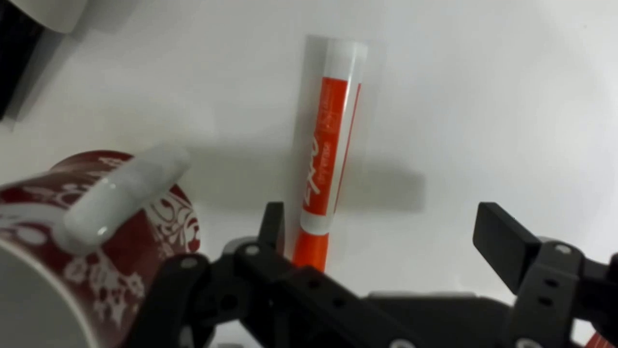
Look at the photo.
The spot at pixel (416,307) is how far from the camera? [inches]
Roughly 3.6 inches.
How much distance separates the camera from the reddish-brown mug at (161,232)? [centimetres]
Roughly 15.6 centimetres.
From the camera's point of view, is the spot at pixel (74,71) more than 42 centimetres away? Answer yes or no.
No.
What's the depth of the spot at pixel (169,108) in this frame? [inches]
Roughly 7.0 inches.
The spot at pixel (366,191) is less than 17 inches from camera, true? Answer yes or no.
Yes.
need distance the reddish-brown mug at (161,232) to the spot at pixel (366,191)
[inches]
Roughly 4.0 inches.
